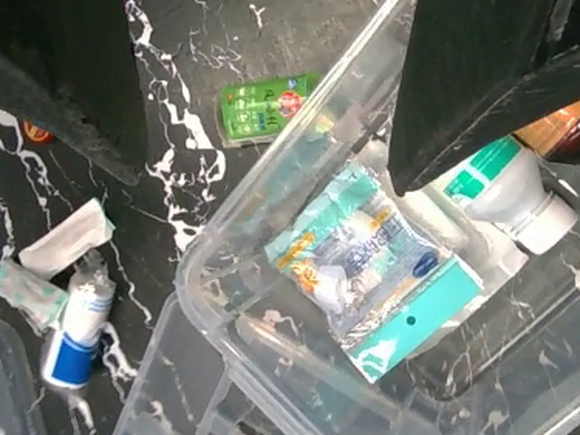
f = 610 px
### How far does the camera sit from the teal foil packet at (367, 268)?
around 32.6 centimetres

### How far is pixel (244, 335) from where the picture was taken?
around 28.9 centimetres

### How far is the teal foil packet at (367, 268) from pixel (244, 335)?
around 7.9 centimetres

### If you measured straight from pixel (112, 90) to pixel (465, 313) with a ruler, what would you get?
around 27.3 centimetres

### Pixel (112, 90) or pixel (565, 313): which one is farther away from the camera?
pixel (565, 313)

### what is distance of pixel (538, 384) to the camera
around 27.5 centimetres

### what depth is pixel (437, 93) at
around 11.4 centimetres

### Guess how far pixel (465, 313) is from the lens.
around 34.1 centimetres

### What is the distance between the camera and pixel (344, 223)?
around 32.8 centimetres

